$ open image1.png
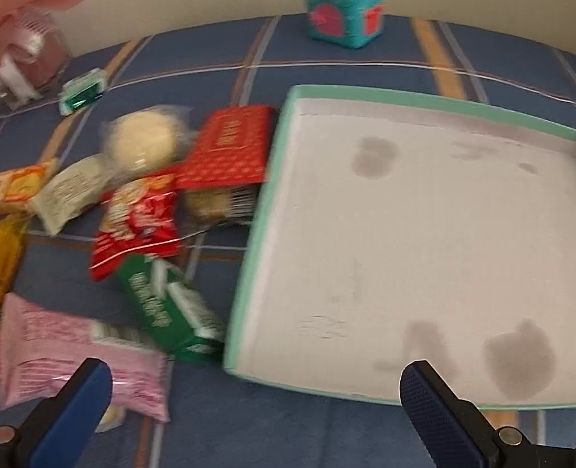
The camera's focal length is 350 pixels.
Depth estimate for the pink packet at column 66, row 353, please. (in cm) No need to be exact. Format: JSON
{"value_cm": 14}
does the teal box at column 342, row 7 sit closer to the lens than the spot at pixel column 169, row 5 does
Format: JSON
{"value": true}
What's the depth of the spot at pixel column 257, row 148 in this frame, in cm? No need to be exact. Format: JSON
{"value_cm": 24}
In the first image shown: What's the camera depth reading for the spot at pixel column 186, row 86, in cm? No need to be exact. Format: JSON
{"value_cm": 35}
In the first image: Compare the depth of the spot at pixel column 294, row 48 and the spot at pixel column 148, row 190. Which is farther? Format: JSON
{"value": "spot at pixel column 294, row 48"}
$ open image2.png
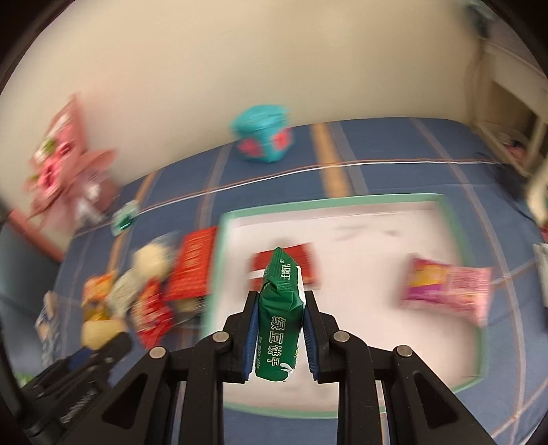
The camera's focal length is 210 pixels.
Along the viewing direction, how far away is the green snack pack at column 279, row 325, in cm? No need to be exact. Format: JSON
{"value_cm": 10}
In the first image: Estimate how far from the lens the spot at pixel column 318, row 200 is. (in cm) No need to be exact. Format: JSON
{"value_cm": 24}
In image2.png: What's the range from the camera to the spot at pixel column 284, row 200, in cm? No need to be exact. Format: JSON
{"value_cm": 29}
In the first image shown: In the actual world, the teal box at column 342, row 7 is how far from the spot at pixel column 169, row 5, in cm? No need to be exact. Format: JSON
{"value_cm": 31}
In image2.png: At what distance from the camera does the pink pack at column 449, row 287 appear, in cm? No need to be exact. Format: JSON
{"value_cm": 15}
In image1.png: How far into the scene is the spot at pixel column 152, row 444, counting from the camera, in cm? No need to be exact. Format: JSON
{"value_cm": 17}
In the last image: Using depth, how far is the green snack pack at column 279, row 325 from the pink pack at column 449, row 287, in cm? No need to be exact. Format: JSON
{"value_cm": 17}
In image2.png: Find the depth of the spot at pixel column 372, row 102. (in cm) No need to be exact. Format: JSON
{"value_cm": 36}
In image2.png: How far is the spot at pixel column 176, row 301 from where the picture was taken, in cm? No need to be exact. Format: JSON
{"value_cm": 23}
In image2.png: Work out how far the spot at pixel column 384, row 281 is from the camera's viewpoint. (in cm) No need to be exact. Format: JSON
{"value_cm": 20}
